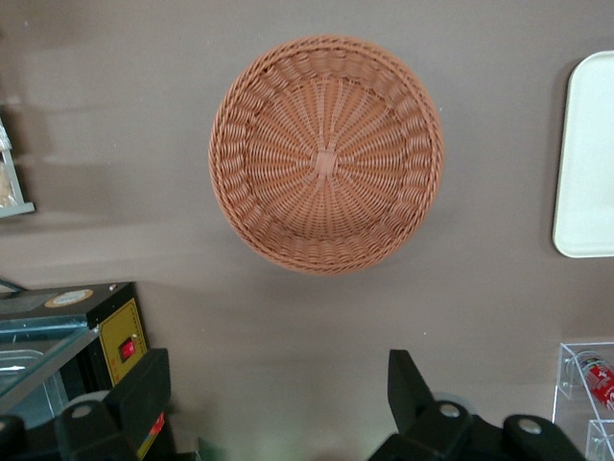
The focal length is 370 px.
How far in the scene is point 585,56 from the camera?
0.466 metres

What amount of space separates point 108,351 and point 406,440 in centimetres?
51.7

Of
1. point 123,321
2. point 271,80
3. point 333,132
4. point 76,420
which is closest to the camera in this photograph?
point 76,420

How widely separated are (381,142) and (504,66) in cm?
18.1

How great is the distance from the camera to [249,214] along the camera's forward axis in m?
0.507

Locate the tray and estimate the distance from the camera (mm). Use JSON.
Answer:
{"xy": [587, 163], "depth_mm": 495}

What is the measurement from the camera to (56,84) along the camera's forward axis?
51.5cm

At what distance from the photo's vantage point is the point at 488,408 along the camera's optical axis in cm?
59.6

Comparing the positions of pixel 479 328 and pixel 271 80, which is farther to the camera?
pixel 479 328

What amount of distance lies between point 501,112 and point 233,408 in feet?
2.002

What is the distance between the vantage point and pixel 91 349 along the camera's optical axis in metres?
0.470

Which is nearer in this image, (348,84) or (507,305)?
(348,84)

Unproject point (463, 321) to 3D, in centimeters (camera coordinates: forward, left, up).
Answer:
(56.3, -23.4, -13.0)

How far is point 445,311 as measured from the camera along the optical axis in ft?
1.842

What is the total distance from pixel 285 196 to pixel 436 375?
369mm

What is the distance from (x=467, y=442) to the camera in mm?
96

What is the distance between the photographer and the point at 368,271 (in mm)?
553

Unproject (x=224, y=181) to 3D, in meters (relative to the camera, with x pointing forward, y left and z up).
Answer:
(0.481, 0.111, 0.069)
